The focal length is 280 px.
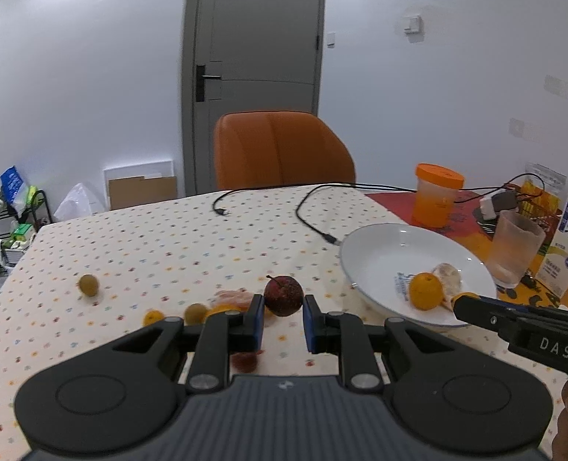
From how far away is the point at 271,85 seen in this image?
1.554 metres

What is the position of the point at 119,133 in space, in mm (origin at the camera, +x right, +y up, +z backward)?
(-982, 581, -1351)

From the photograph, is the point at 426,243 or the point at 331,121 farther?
the point at 331,121

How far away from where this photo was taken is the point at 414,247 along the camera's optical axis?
0.366 m

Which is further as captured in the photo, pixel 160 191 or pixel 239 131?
pixel 160 191

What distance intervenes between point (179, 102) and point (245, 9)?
71.8cm

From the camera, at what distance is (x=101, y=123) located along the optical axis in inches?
50.22

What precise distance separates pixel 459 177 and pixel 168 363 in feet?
1.770

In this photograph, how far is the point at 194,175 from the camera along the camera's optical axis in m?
1.637

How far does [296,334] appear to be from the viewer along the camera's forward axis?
0.247 m

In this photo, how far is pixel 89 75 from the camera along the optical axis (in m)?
1.110

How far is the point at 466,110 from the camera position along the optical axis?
73.5 cm

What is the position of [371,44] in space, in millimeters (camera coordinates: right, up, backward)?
(439, 943, -1106)

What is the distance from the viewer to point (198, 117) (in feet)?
4.893

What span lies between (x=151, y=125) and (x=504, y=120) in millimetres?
1707

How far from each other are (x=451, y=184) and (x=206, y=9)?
5.328 feet

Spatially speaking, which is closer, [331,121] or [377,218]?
[377,218]

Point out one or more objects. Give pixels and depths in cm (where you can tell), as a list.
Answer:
- orange chair [281,152]: 75.8 cm
- dark red stemmed fruit [283,296]: 14.2 cm
- peeled tangerine [221,309]
